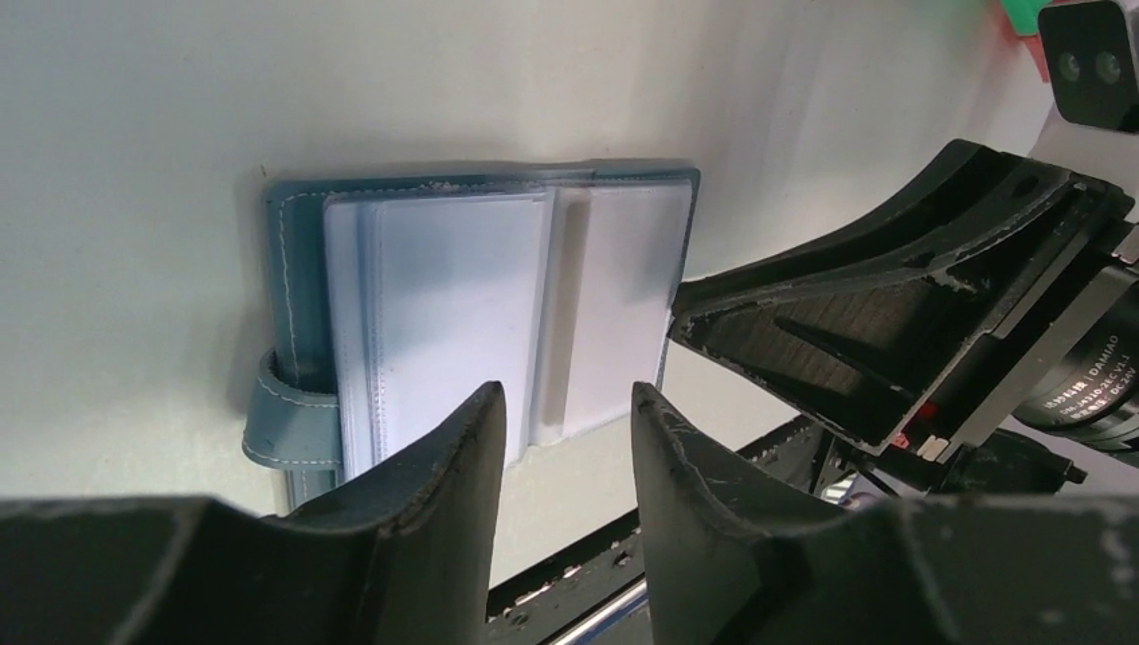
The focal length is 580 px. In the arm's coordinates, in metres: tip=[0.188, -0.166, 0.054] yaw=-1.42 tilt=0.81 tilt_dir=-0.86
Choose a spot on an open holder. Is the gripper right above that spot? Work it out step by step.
Open holder: pixel (484, 308)
Spot straight below the gripper: (479, 337)
Gap right in the image ≈ 0.002 m
Gap up in the image ≈ 0.009 m
Image right, in the arm's axes = (cos(yaw), sin(yaw)) = (cos(-1.42), sin(-1.42)) = (0.150, -0.989)
Image up, in the arm's axes = (-sin(yaw), cos(yaw)) = (0.989, 0.150)
Move = gap right · image right + gap up · image up = 0.002 · (0.150, -0.989) + 0.009 · (0.989, 0.150) = (0.009, -0.001) m
New position = tip + move = (0.188, -0.166) + (0.009, -0.001) = (0.197, -0.167) m
Length of the move = √(0.009² + (-0.001)²) = 0.009 m
Lined up (within 0.02 m)? 0.009 < 0.02, so yes
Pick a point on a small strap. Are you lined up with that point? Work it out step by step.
Small strap: pixel (274, 418)
Spot straight below the gripper: (479, 337)
Gap right in the image ≈ -0.061 m
Gap up in the image ≈ 0.003 m
Image right, in the arm's axes = (cos(yaw), sin(yaw)) = (cos(-1.42), sin(-1.42)) = (0.150, -0.989)
Image up, in the arm's axes = (-sin(yaw), cos(yaw)) = (0.989, 0.150)
Move = gap right · image right + gap up · image up = -0.061 · (0.150, -0.989) + 0.003 · (0.989, 0.150) = (-0.006, 0.061) m
New position = tip + move = (0.188, -0.166) + (-0.006, 0.061) = (0.182, -0.105) m
Length of the move = √((-0.006)² + 0.061²) = 0.061 m
Lined up (within 0.02 m)? 0.061 ≥ 0.02, so no
